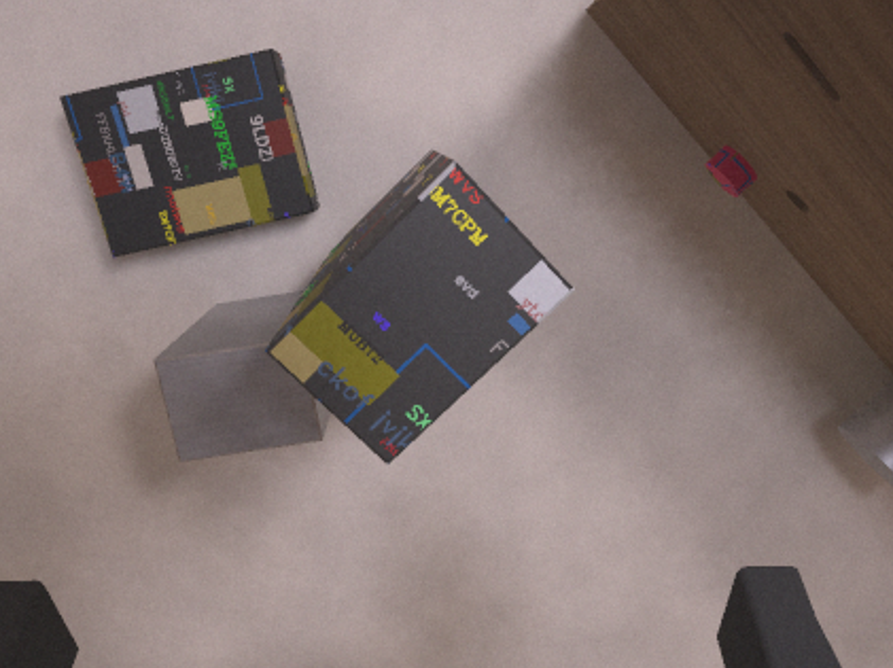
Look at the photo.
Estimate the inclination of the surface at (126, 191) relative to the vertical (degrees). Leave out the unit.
90
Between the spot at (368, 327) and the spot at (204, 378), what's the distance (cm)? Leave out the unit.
9
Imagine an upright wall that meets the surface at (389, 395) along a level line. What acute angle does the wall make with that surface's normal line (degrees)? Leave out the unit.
0
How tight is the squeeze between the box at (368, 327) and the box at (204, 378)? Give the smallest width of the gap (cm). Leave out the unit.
1
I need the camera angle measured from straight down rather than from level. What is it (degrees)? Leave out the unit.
13
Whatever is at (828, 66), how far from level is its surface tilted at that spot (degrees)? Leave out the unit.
86
